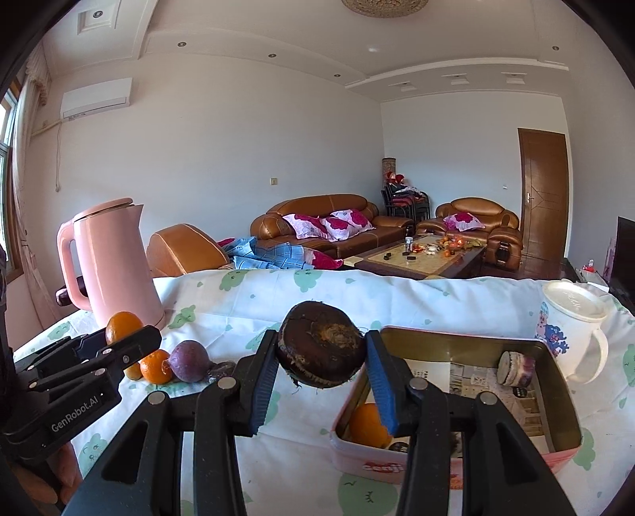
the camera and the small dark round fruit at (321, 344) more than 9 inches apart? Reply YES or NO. NO
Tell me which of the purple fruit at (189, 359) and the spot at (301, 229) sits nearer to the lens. Pretty sure it's the purple fruit at (189, 359).
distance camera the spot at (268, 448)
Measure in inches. It's 6.4 inches away.
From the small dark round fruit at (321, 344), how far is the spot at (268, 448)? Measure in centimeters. 13.6 centimeters or so.
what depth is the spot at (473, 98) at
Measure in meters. The camera is 2.695 meters from the spot at (473, 98).
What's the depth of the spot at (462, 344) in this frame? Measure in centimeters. The spot at (462, 344) sits about 21.9 centimeters away.
